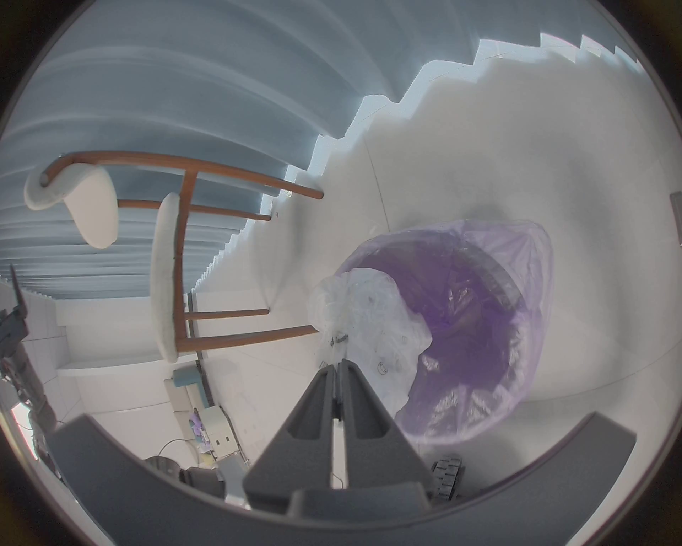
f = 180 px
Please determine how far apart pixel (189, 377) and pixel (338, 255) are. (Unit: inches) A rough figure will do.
around 132 inches
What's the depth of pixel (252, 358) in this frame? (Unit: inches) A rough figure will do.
around 39 inches
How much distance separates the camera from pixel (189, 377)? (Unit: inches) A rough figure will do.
around 85 inches
